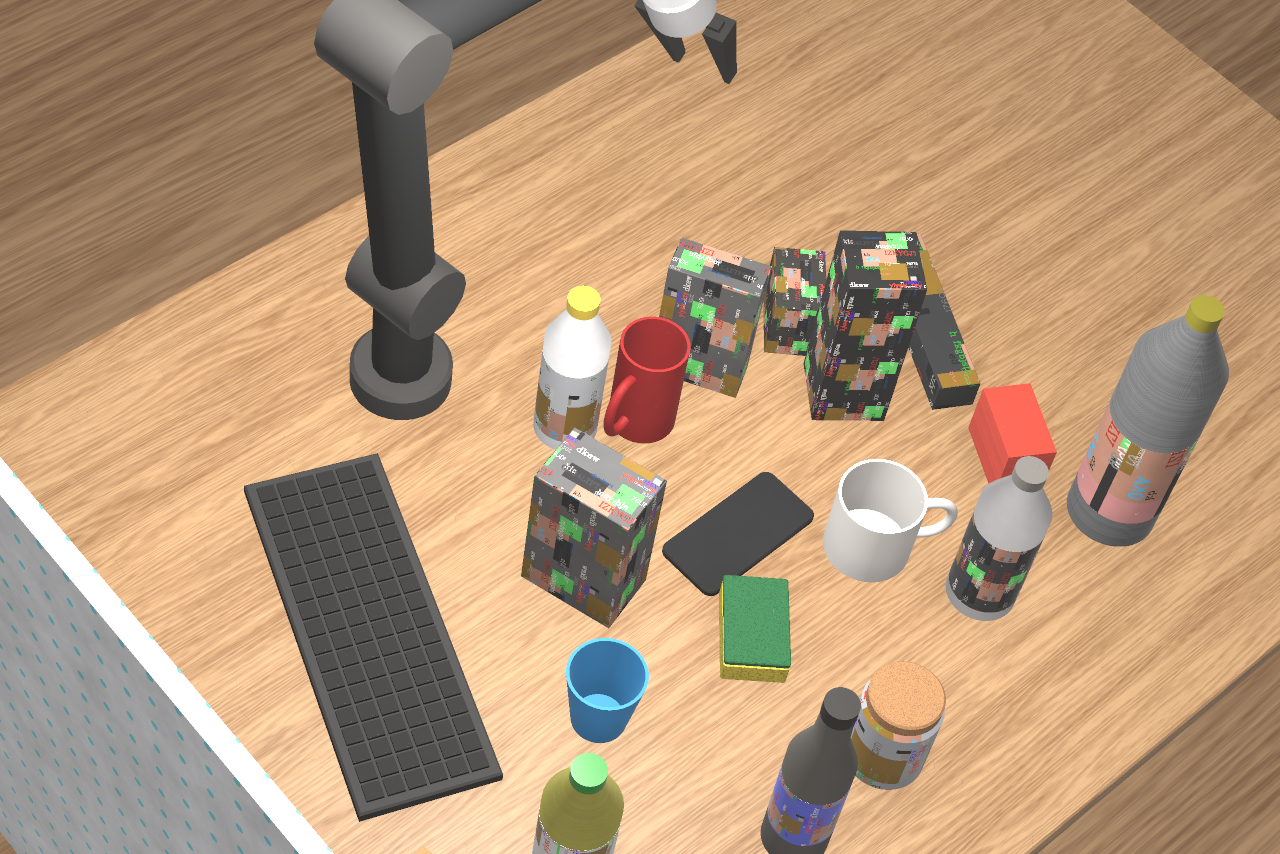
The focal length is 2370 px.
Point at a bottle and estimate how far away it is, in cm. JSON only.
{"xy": [1150, 427], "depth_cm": 213.9}
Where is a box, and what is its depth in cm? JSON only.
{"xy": [792, 299], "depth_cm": 232.9}
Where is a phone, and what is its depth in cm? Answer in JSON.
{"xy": [738, 533], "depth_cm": 223.6}
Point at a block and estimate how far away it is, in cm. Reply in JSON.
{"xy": [1009, 430], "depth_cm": 227.4}
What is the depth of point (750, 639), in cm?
213.9
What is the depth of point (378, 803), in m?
2.021
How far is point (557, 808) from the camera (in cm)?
189.3
